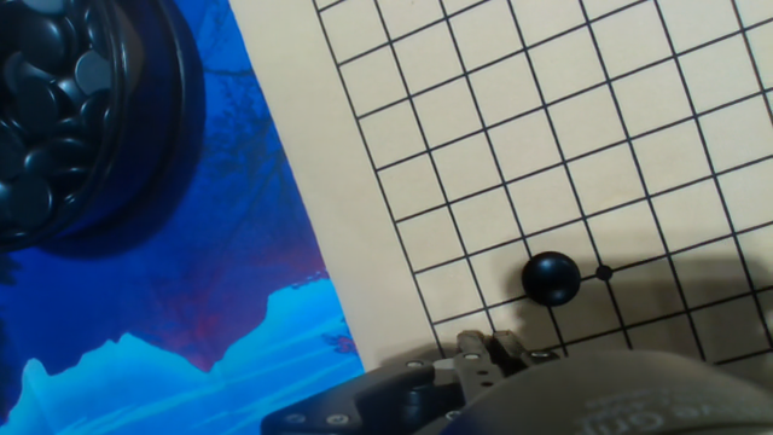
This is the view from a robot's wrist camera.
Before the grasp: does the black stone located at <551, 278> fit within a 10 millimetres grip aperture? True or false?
false
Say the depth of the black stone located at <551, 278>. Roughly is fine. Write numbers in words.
two hundred thirteen millimetres
